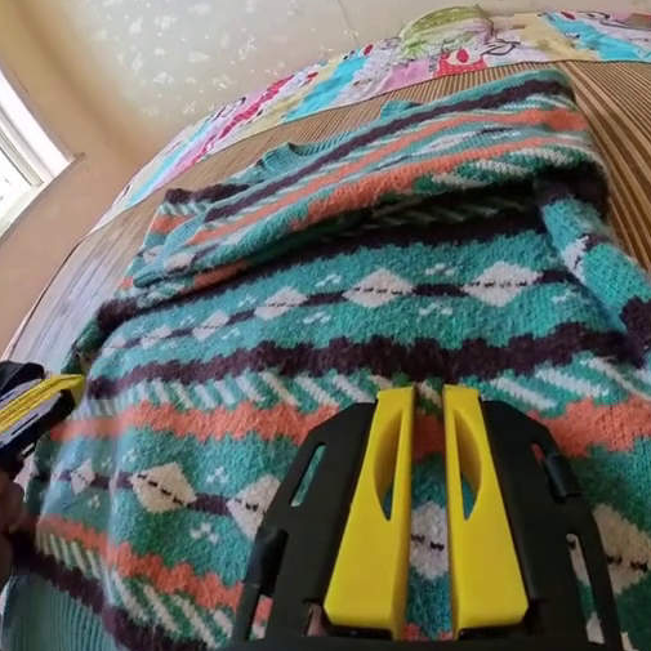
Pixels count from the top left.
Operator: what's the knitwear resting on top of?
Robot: The sweater is lying on the brown striped surface.
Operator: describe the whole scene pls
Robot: A teal patterned knit sweater with orange, white and dark bands is spread out with its upper part folded over. A black and yellow gripper points at it from the bottom of the view, and another similar yellow and black device shows at the left edge. Behind it are a colorful printed cloth, a pale wall and a bright window at the left.
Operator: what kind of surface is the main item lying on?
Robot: It's on a brown, finely striped surface that looks like wooden slats or a slatted mat.
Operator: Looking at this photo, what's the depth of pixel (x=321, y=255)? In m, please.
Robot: Somewhere near 0.220 m.
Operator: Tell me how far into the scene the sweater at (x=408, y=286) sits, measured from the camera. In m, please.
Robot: Around 0.171 m.
